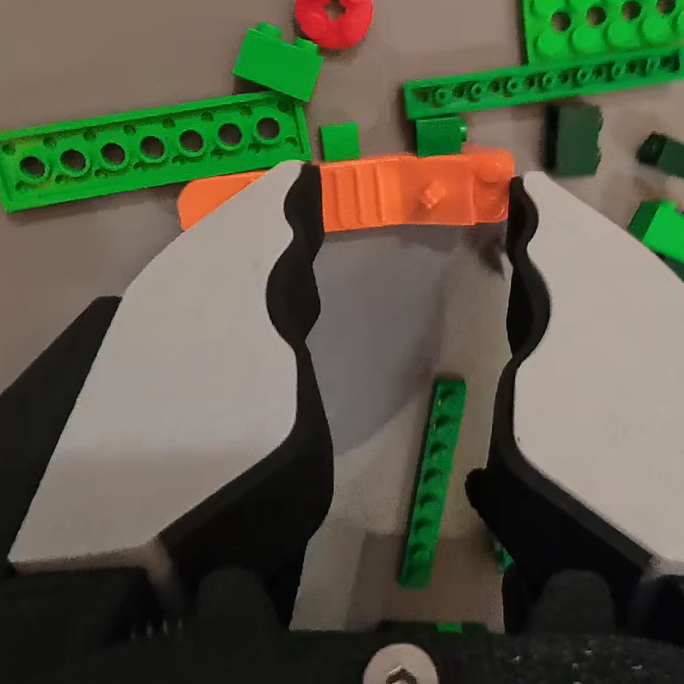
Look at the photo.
**Question:** Give me the depth of the thin green strip located at column 431, row 482. Use millimeters.
**Answer:** About 183 millimetres

**Question:** Which is the more distant of the point at column 362, row 524 and the orange brick separator located at column 405, row 194?
**Answer:** The point at column 362, row 524

**Question:** Now find how far the orange brick separator located at column 405, row 194 is from the thin green strip located at column 431, row 482. Use millimeters.
**Answer:** About 80 millimetres

